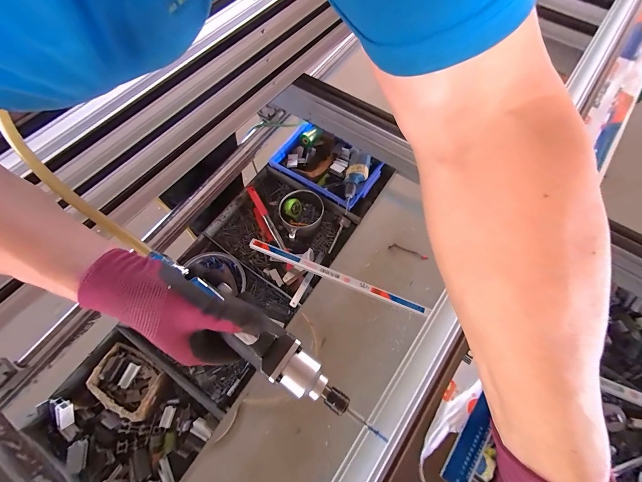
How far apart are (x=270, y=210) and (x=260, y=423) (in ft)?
2.830

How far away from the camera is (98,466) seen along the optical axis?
68.8 centimetres

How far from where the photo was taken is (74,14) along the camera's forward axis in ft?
0.589

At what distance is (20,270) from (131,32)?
0.229 meters

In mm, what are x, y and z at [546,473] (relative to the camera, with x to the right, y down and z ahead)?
(137, 142, 167)

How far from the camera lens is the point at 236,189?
1.070 meters

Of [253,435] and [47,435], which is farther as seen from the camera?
[253,435]

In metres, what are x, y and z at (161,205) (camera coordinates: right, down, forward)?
(-0.500, -0.112, 0.859)

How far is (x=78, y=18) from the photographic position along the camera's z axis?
184 mm

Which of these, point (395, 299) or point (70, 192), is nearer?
point (70, 192)

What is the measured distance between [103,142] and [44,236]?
32.8cm

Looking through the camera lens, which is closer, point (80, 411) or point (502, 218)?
point (502, 218)

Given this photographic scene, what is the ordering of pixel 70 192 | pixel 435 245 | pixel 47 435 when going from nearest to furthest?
pixel 435 245, pixel 70 192, pixel 47 435

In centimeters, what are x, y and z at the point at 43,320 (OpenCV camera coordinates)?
(-128.4, 36.9, 127.1)

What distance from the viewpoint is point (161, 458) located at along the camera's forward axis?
0.674 metres

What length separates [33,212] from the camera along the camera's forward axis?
267mm

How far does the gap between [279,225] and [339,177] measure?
272mm

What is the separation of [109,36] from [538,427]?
15.93 inches

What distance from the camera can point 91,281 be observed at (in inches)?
9.49

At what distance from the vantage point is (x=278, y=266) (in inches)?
34.81

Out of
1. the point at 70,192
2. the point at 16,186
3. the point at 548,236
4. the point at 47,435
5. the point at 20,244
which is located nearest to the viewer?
the point at 548,236

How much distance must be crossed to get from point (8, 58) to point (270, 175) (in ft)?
2.798

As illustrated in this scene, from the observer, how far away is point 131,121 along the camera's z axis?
53.4cm
